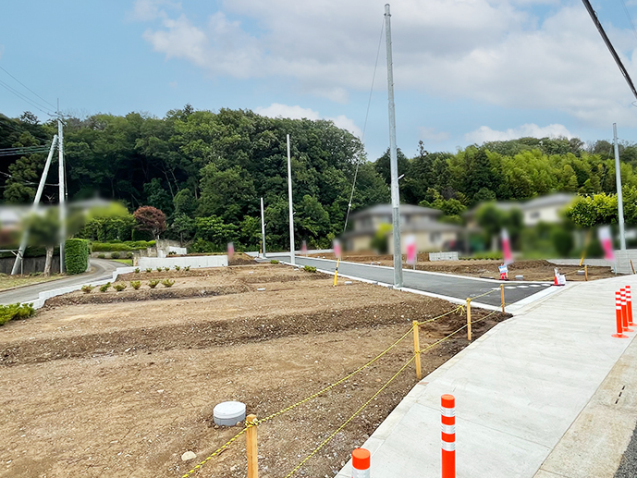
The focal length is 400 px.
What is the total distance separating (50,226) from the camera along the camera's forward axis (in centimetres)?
480

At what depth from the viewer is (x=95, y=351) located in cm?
838

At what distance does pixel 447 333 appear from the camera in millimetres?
8702

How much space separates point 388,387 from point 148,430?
3142 millimetres

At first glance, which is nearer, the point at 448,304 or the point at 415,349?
the point at 415,349

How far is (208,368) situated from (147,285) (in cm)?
1333

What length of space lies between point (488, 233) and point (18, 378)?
9.60m

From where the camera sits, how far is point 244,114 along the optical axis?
60.4 meters

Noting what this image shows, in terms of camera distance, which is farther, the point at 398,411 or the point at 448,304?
the point at 448,304

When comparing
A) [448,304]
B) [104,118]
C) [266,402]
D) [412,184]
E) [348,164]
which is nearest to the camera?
[266,402]

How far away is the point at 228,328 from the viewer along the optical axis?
31.4ft

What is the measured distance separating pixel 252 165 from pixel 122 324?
4465 cm

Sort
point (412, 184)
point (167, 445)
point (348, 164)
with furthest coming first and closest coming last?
point (348, 164)
point (412, 184)
point (167, 445)

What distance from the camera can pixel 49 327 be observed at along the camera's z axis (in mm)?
10553

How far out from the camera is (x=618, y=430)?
4.18 meters

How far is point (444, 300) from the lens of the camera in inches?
482

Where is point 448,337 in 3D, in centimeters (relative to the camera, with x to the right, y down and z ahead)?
(277, 208, 825)

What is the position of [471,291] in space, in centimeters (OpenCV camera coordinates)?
(554, 189, 1401)

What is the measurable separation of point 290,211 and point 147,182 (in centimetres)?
925

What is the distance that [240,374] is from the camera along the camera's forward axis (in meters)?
6.53

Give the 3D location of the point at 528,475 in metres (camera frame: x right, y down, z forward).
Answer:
(1.88, 2.11, 3.45)

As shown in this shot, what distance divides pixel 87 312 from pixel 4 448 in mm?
9133

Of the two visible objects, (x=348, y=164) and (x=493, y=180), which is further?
(x=348, y=164)
